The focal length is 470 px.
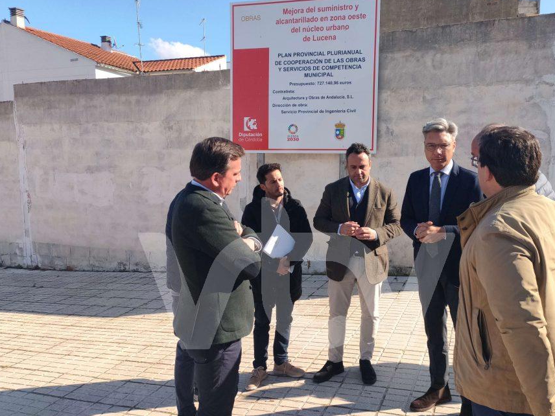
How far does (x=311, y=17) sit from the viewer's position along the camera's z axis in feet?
21.1

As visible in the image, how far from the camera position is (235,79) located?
6.88 m

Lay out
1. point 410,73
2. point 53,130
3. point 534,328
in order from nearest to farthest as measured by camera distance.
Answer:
point 534,328 → point 410,73 → point 53,130

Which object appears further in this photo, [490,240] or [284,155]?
[284,155]

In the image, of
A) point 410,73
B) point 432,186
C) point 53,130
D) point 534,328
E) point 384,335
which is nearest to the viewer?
point 534,328

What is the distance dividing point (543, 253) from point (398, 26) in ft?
49.7

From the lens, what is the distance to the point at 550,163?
18.7ft

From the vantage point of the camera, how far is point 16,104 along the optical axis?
855cm

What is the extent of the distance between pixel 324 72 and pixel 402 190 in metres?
1.96

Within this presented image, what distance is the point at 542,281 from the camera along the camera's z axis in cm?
166

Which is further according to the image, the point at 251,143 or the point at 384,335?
the point at 251,143

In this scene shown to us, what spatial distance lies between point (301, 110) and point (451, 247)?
398 centimetres

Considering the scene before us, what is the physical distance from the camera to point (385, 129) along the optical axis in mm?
6464

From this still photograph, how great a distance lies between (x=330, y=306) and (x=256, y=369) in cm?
78

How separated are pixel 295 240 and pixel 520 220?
2.08m

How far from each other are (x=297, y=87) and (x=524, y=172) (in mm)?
5110

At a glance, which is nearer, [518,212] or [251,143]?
[518,212]

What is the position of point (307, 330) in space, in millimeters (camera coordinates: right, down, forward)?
(322, 1303, 4977)

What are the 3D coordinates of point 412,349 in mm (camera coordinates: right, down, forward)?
(1247, 1312, 4305)

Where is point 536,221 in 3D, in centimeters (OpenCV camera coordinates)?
(95, 5, 169)

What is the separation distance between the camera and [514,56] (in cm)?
575

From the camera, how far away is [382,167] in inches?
257

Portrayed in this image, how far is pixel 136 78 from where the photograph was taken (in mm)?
7623
